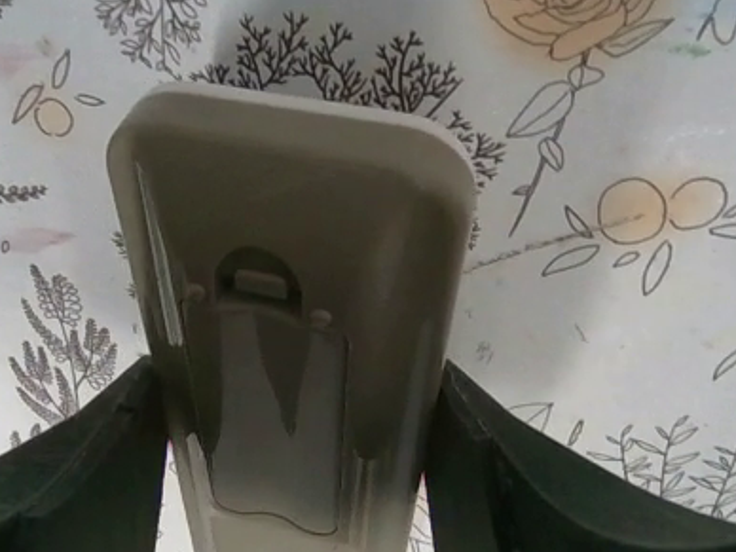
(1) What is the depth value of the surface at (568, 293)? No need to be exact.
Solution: It's 14 cm away.
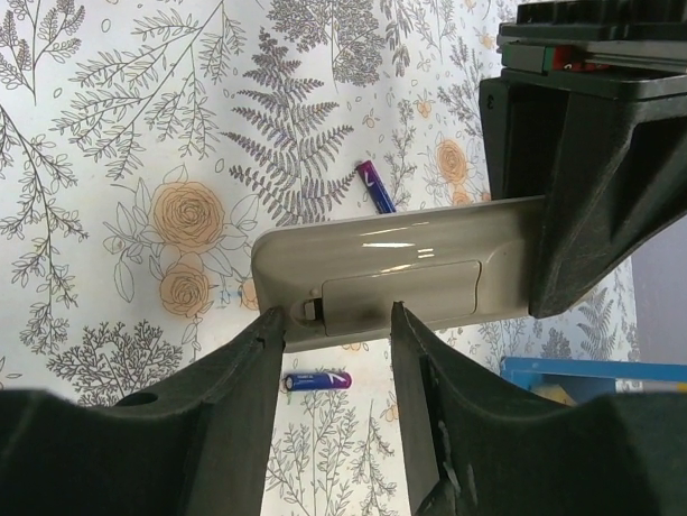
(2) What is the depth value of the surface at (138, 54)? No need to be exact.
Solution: It's 23 cm away.
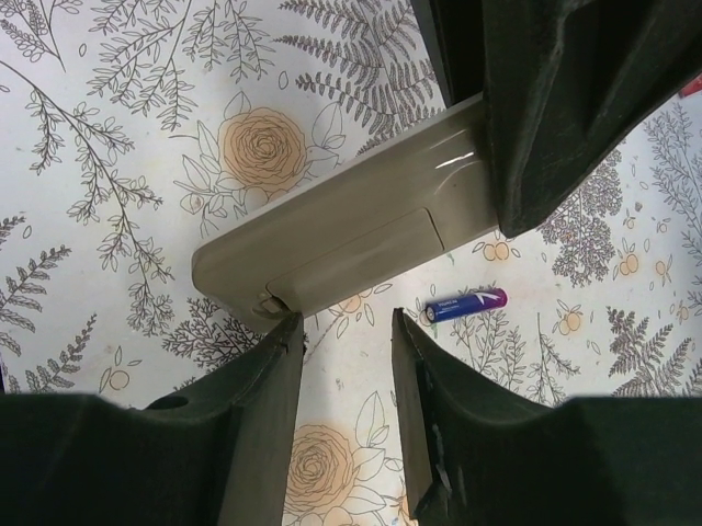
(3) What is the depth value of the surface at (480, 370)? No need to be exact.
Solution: It's 22 cm away.
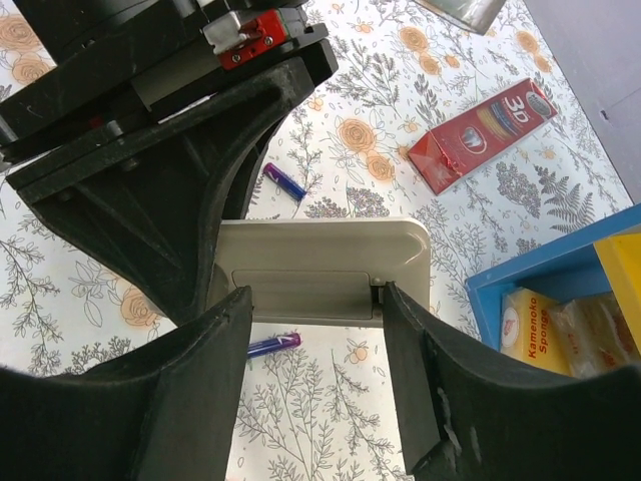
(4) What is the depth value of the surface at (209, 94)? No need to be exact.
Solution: It's 11 cm away.
